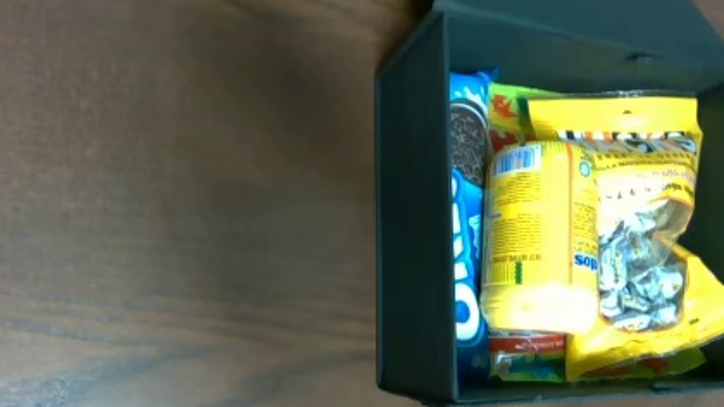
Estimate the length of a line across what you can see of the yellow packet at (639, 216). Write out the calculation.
True span ≈ 15.2 cm
Opposite edges: (622, 97), (660, 356)
Span in the image = √((660 − 622)² + (356 − 97)²) = 262 px
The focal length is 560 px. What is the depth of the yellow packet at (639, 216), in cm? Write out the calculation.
Distance from the camera = focal length × true span / span in the image = 560 × 15.2 / 262 = 32.5 cm
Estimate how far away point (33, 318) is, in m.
0.256
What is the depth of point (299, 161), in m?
0.309
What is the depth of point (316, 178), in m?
0.311
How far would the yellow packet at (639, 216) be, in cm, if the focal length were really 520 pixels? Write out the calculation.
Distance from the camera = focal length × true span / span in the image = 520 × 15.2 / 262 = 30.2 cm
